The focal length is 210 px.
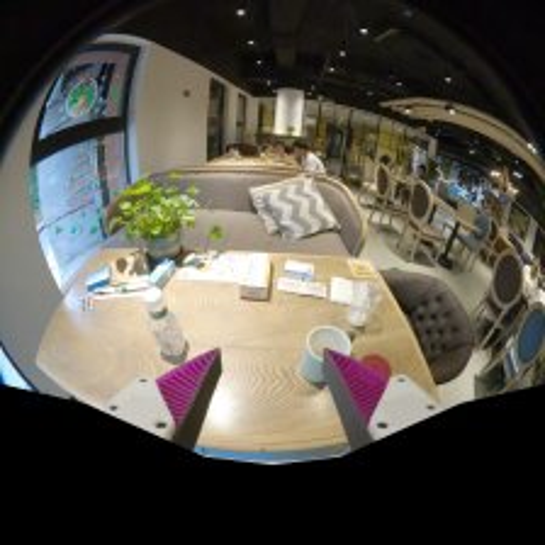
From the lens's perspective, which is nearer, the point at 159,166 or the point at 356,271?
the point at 356,271

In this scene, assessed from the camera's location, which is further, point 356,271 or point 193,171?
point 193,171

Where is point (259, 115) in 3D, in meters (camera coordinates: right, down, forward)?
(-0.389, -4.419, 4.805)

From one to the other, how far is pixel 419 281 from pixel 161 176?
1.901 meters

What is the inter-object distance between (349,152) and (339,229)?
5206 millimetres

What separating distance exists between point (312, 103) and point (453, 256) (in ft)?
17.169

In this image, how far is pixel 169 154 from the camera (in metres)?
1.978

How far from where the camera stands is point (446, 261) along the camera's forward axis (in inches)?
90.44

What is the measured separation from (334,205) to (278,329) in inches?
45.55

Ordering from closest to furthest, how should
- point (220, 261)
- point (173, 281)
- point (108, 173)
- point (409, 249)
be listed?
point (173, 281), point (220, 261), point (108, 173), point (409, 249)

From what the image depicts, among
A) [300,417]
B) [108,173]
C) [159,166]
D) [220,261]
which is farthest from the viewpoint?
[159,166]

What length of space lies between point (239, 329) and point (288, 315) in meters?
0.131

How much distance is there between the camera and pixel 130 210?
503mm

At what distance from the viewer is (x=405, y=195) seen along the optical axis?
133.65 inches

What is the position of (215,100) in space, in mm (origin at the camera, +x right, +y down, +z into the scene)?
(-1115, -3310, 2978)

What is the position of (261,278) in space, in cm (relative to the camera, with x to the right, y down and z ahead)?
(-3.0, 1.8, 56.7)

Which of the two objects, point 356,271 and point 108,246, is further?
point 108,246

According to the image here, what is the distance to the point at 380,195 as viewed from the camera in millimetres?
2628

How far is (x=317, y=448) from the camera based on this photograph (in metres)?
0.278

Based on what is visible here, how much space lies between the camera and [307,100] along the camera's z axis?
4.438 meters

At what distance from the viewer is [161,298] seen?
34.1 cm

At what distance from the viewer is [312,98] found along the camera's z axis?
4.251 metres

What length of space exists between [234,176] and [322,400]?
59.57 inches
